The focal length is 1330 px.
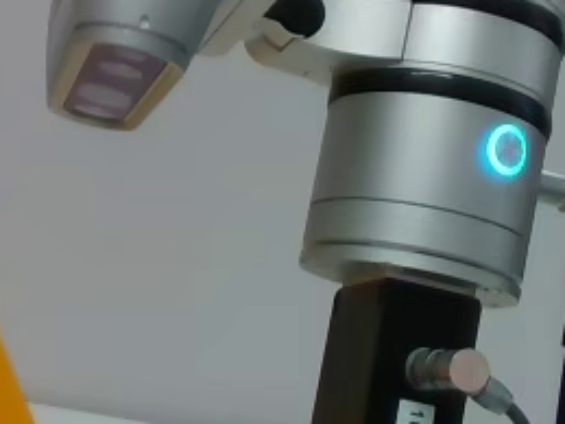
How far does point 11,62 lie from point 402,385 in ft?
1.874

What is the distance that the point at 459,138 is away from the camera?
34.3cm

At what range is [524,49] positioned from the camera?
0.353m

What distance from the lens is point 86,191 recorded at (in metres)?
0.839

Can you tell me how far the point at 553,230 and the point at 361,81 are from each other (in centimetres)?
44.2

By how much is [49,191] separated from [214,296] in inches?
5.00

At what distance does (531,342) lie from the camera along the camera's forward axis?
0.778 m

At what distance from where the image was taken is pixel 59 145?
0.841 m

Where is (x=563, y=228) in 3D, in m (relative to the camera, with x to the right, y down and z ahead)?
(0.162, 0.010, 0.773)

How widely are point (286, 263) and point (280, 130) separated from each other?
0.266 ft

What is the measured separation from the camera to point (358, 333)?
338 millimetres

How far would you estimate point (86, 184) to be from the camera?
2.751 feet

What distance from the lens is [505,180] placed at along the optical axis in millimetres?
345

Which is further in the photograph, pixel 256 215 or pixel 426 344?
pixel 256 215

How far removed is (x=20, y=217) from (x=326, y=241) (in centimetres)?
53.2

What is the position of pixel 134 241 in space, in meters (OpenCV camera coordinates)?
(-0.093, 0.019, 0.833)

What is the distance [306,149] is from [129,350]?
0.560ft

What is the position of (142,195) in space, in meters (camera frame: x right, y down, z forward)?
(-0.087, -0.010, 0.830)

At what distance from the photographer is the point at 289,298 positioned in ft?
2.662
